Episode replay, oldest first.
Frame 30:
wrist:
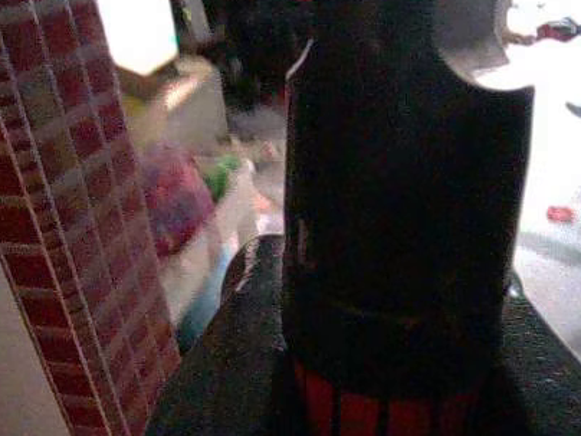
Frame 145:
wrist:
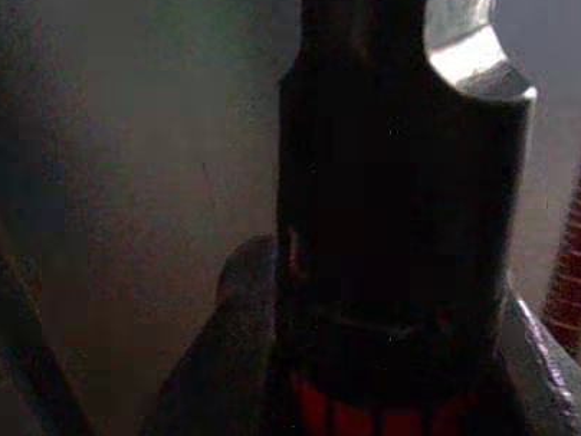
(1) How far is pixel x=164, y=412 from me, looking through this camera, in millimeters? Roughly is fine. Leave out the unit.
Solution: 62
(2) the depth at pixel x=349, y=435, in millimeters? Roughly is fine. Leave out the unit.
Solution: 60
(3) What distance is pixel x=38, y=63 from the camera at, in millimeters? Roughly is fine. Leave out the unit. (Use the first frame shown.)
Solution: 480
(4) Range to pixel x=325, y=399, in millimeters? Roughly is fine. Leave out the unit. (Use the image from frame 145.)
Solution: 60
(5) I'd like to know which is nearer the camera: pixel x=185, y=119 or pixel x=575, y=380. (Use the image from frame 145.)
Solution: pixel x=575, y=380
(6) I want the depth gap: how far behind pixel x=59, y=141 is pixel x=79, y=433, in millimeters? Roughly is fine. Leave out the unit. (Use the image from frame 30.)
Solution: 134
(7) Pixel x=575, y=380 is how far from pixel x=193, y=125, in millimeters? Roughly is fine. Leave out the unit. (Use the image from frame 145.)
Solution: 387
